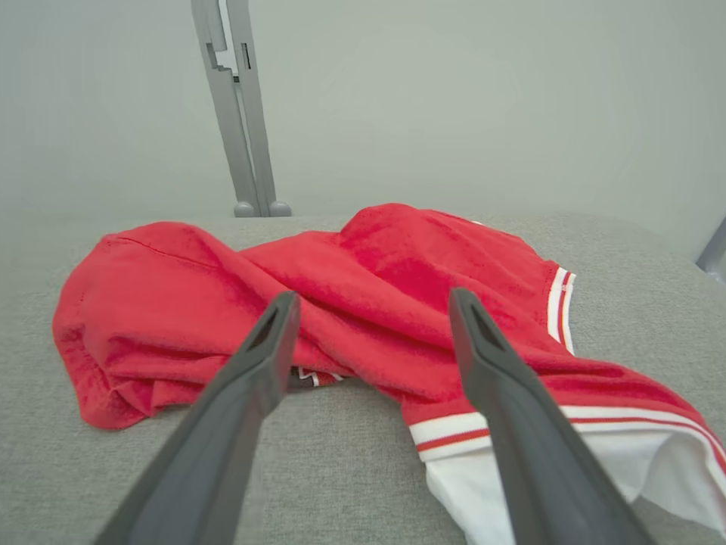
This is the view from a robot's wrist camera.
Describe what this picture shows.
A crumpled red garment with white-striped trim lies on a grey surface between two dark gripper fingers, with a pale grey wall or panel behind it.
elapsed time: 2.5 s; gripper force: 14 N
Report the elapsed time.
The elapsed time is 2.5 s.
The spot at pixel x=414, y=371 — depth, in cm?
around 20.1 cm
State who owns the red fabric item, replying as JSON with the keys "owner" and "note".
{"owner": null, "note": "The photo does not show who owns it."}
Please compute the straight-line distance between the spot at pixel x=147, y=18 and the red shirt located at x=178, y=317. Measure in cm.
around 53.2 cm
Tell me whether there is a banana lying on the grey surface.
No, there isn't.
